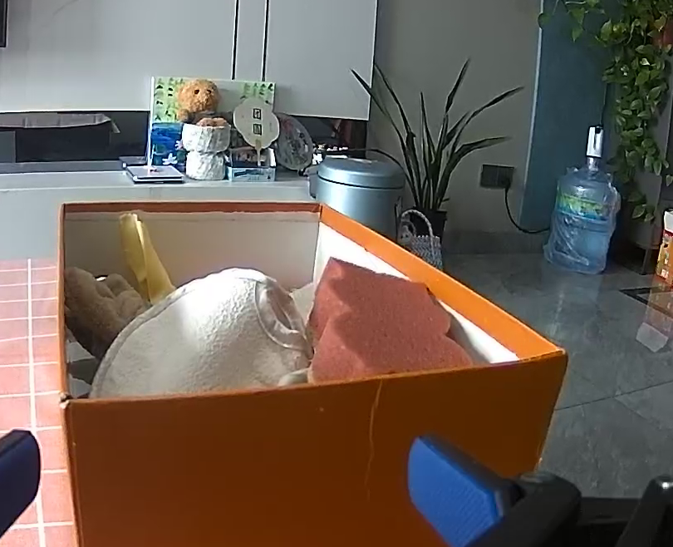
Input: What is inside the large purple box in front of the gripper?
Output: The box is orange, not purple.
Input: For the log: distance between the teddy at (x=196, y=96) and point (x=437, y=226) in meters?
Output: 0.86 metres
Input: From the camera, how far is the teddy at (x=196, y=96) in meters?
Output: 1.73 metres
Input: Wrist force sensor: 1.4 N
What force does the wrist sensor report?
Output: The wrist sensor reports a force of 1.4 N.
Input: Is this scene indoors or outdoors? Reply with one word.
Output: Indoors
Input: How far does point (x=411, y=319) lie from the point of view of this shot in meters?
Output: 0.32 metres
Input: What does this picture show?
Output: An open box holding a white fabric item, a reddish block-like piece and a brown fluffy item sits in front of the gripper, with a cabinet, plants and a large water bottle behind it.
